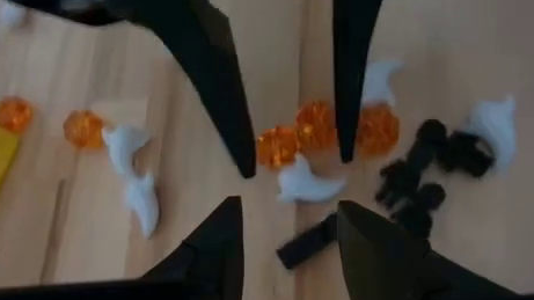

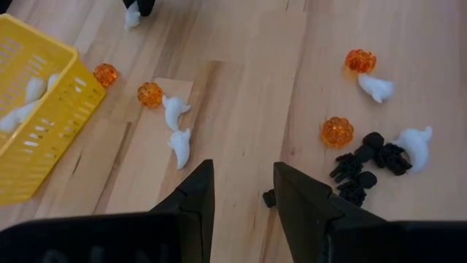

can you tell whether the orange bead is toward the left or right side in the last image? right
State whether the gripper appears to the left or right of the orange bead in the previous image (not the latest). right
